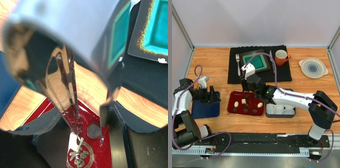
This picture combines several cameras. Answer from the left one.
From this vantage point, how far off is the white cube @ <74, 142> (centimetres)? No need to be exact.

The camera is 27 cm from the white cube @ <74, 142>.

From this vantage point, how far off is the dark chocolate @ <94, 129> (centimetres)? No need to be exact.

The camera is 27 cm from the dark chocolate @ <94, 129>.

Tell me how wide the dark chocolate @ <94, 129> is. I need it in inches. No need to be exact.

1 in

